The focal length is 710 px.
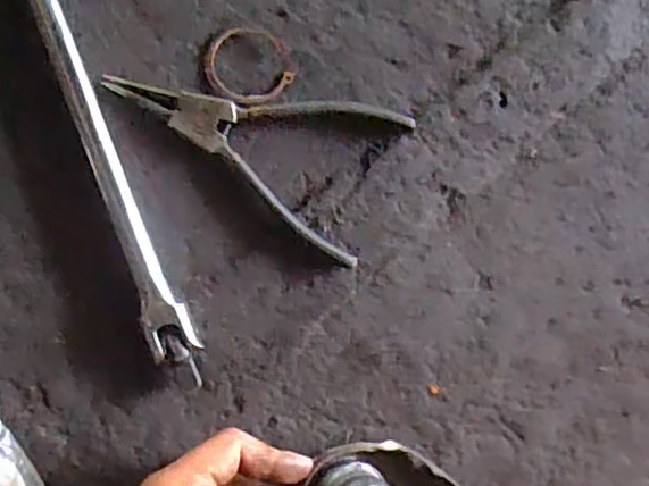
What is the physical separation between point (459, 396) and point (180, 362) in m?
0.174

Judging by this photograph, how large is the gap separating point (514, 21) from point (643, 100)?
3.76 inches

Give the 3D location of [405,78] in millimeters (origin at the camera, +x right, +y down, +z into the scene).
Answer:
(47, -97, 421)

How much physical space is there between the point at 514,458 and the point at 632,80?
24.4 cm

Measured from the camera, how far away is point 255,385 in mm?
420

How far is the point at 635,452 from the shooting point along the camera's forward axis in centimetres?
45.8

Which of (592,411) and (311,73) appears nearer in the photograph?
(311,73)

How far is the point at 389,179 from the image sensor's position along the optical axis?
1.373ft

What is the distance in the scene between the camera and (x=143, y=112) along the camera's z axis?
39.0cm

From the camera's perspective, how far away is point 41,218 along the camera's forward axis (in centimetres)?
39.3

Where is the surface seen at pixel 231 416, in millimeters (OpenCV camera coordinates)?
(-56, 104, 419)

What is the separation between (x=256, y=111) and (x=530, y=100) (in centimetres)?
16.4

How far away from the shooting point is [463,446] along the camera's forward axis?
0.444 metres

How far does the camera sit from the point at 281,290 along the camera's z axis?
1.364 ft

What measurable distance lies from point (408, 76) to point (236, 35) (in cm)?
10.3

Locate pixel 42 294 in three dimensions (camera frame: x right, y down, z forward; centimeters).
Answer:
(-16.2, 3.0, 39.6)

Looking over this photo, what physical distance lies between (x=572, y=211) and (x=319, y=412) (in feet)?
0.648

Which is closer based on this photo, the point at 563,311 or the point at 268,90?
the point at 268,90

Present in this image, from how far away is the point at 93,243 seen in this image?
39.6cm

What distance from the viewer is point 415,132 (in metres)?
0.419
